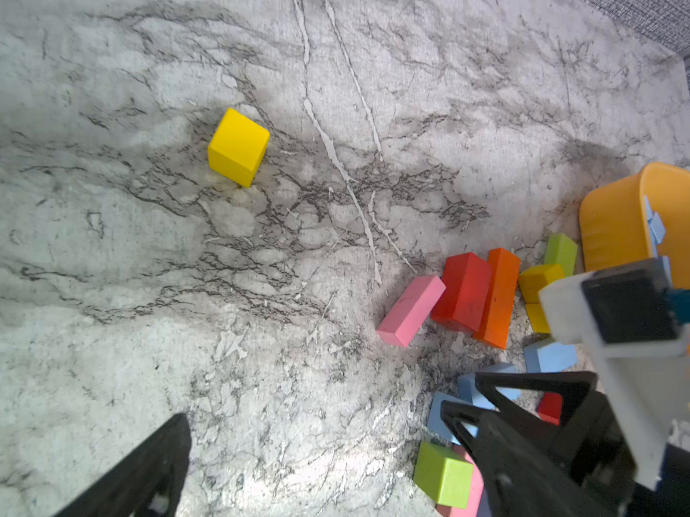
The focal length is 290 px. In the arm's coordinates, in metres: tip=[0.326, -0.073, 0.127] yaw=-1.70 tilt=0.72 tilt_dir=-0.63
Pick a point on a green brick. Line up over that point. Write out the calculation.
Green brick: at (443, 472)
Going straight down, the gripper lands at: (263, 365)
Gap right in the image: about 0.128 m
Gap up in the image: about -0.074 m
Image right, in the arm's axes = (cos(yaw), sin(yaw)) = (cos(-1.70), sin(-1.70)) = (-0.129, -0.992)
Image up, in the arm's axes = (-sin(yaw), cos(yaw)) = (0.992, -0.129)
Move = gap right * image right + gap up * image up = 0.128 * (-0.129, -0.992) + (-0.074) * (0.992, -0.129) = (-0.090, -0.117) m
Goal = tip + move = (0.326, -0.073) + (-0.090, -0.117) = (0.236, -0.190) m
Distance to move = sqrt((-0.090)^2 + (-0.117)^2) = 0.148 m
Lined up before the move (within 0.02 m)? 0.148 >= 0.02, so no
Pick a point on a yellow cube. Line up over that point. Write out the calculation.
Yellow cube: at (236, 147)
Going straight down, the gripper lands at: (263, 365)
Gap right in the image: about -0.026 m
Gap up in the image: about 0.130 m
Image right, in the arm's axes = (cos(yaw), sin(yaw)) = (cos(-1.70), sin(-1.70)) = (-0.129, -0.992)
Image up, in the arm's axes = (-sin(yaw), cos(yaw)) = (0.992, -0.129)
Move = gap right * image right + gap up * image up = -0.026 * (-0.129, -0.992) + 0.130 * (0.992, -0.129) = (0.132, 0.009) m
Goal = tip + move = (0.326, -0.073) + (0.132, 0.009) = (0.458, -0.064) m
Distance to move = sqrt(0.132^2 + 0.009^2) = 0.132 m
Lined up before the move (within 0.02 m)? 0.132 >= 0.02, so no
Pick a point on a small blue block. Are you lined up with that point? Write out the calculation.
Small blue block: at (550, 356)
Going straight down, the gripper lands at: (263, 365)
Gap right in the image: about 0.275 m
Gap up in the image: about -0.007 m, after correcting for the viewing angle (in raw pixels, the point is above the landing spot)
Image right, in the arm's axes = (cos(yaw), sin(yaw)) = (cos(-1.70), sin(-1.70)) = (-0.129, -0.992)
Image up, in the arm's axes = (-sin(yaw), cos(yaw)) = (0.992, -0.129)
Move = gap right * image right + gap up * image up = 0.275 * (-0.129, -0.992) + (-0.007) * (0.992, -0.129) = (-0.042, -0.272) m
Goal = tip + move = (0.326, -0.073) + (-0.042, -0.272) = (0.284, -0.345) m
Distance to move = sqrt((-0.042)^2 + (-0.272)^2) = 0.275 m
Lined up (within 0.02 m)? 0.275 >= 0.02, so no
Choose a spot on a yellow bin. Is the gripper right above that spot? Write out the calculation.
Yellow bin: at (616, 238)
Going straight down, the gripper lands at: (263, 365)
Gap right in the image: about 0.361 m
Gap up in the image: about 0.106 m
Image right, in the arm's axes = (cos(yaw), sin(yaw)) = (cos(-1.70), sin(-1.70)) = (-0.129, -0.992)
Image up, in the arm's axes = (-sin(yaw), cos(yaw)) = (0.992, -0.129)
Move = gap right * image right + gap up * image up = 0.361 * (-0.129, -0.992) + 0.106 * (0.992, -0.129) = (0.059, -0.372) m
Goal = tip + move = (0.326, -0.073) + (0.059, -0.372) = (0.385, -0.445) m
Distance to move = sqrt(0.059^2 + (-0.372)^2) = 0.377 m
Lined up (within 0.02 m)? 0.377 >= 0.02, so no
